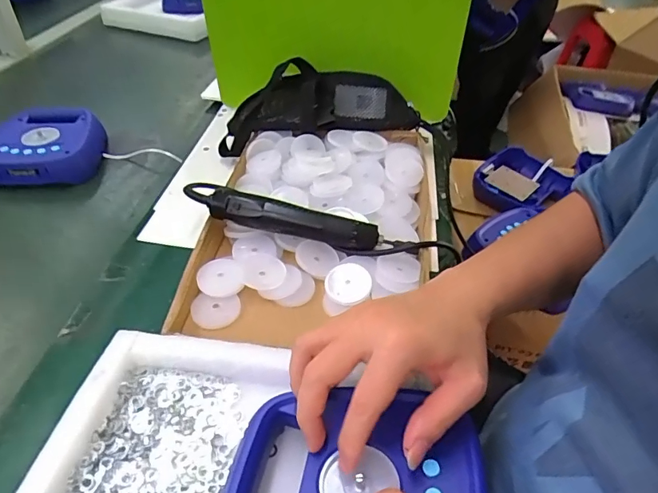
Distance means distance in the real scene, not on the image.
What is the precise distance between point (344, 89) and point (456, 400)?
537 mm

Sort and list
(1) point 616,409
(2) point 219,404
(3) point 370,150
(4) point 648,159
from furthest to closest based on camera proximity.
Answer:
(3) point 370,150
(2) point 219,404
(4) point 648,159
(1) point 616,409

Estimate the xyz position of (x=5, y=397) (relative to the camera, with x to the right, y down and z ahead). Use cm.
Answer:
(-29.7, 13.9, 41.4)

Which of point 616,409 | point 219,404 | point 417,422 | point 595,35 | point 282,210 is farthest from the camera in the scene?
point 595,35

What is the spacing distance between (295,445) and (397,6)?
0.50 metres

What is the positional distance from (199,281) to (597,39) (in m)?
2.19

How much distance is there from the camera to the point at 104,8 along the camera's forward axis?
110.5cm

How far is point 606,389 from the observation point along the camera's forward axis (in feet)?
0.87

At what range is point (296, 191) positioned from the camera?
0.60 meters

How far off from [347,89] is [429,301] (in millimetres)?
474

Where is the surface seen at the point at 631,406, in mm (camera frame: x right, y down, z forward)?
(163, 87, 244)

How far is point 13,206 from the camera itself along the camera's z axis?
629mm

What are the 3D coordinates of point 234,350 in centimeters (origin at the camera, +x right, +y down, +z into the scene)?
(-8.3, 9.2, 39.7)

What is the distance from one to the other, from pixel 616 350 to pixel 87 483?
0.37 metres

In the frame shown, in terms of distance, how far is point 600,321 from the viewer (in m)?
0.27

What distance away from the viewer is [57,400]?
0.41 metres

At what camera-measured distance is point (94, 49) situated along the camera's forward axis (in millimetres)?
1030

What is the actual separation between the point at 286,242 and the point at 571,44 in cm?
216.1

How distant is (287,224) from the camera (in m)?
0.53

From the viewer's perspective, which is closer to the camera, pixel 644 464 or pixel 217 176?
pixel 644 464

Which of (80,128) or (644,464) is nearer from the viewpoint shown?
(644,464)

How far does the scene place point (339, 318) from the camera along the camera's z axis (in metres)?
0.33
